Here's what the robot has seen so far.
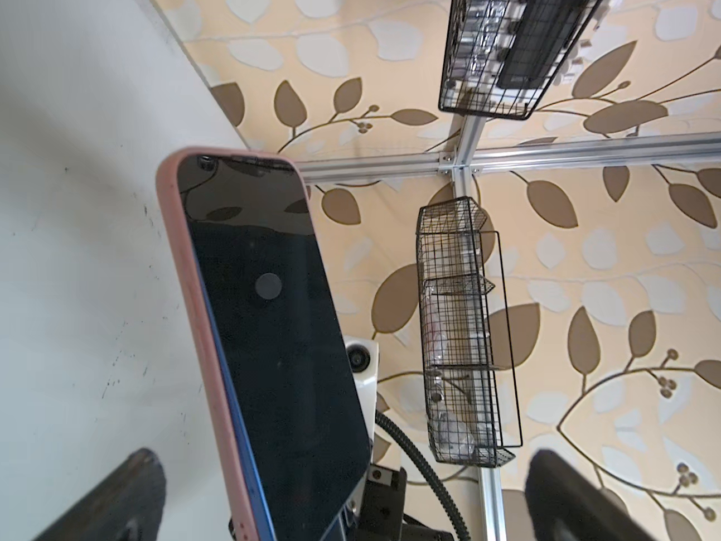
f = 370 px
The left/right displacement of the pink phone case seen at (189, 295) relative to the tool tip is 53 millimetres to the left.
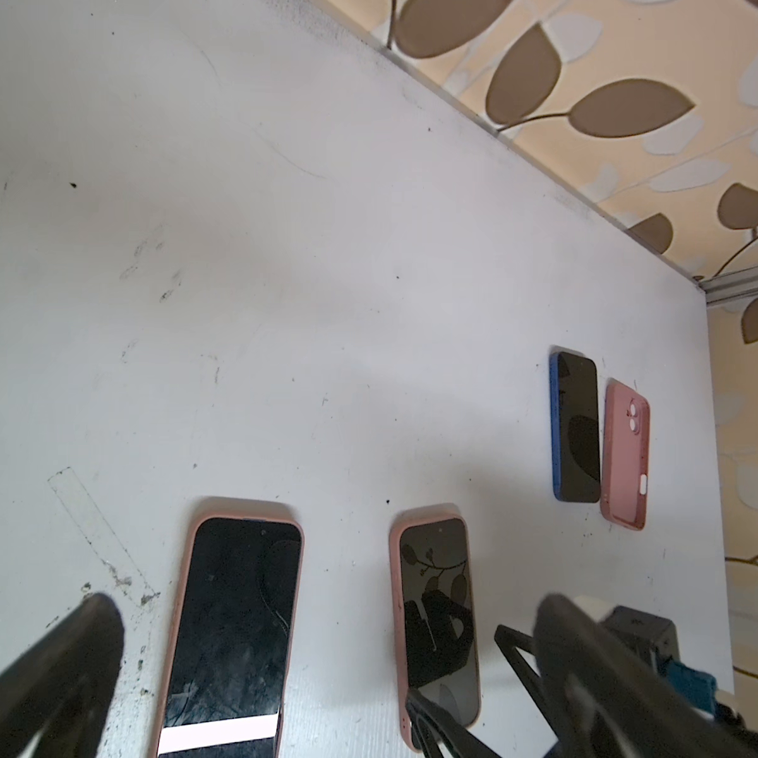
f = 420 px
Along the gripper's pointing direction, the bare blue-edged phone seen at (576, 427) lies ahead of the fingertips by 317 millimetres.
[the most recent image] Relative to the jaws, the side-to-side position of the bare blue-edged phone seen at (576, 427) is 268 millimetres to the right.
